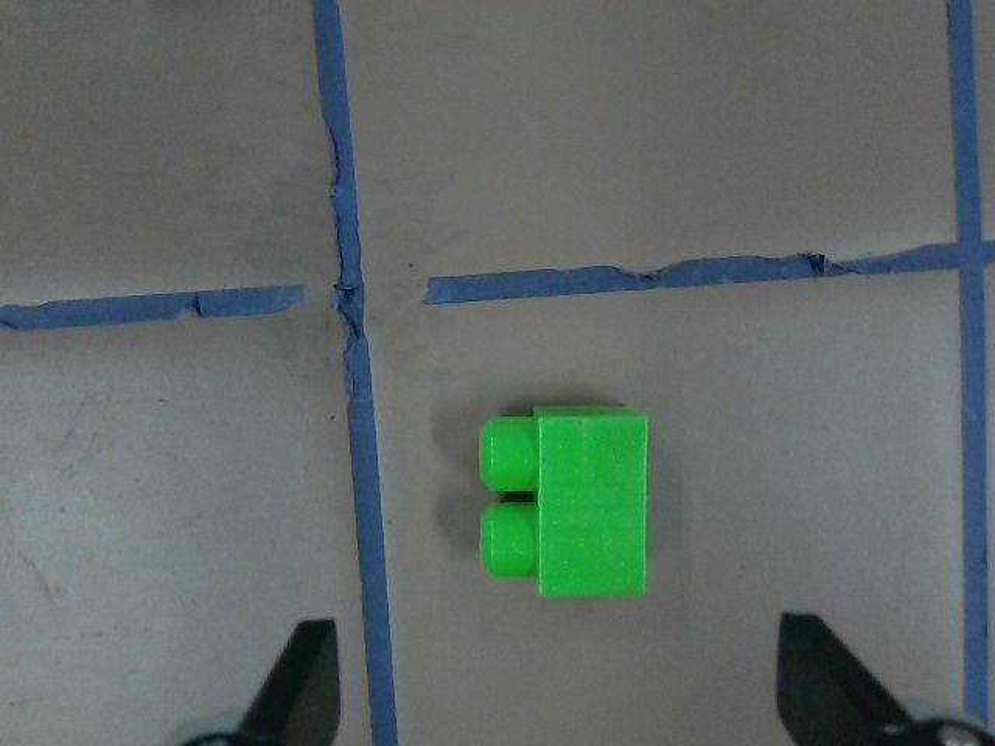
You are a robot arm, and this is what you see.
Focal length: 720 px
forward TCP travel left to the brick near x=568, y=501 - 86 millimetres
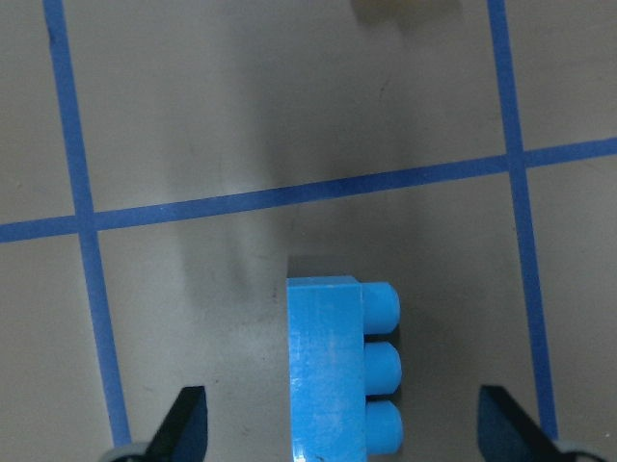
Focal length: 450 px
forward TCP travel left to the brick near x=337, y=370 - 56 millimetres
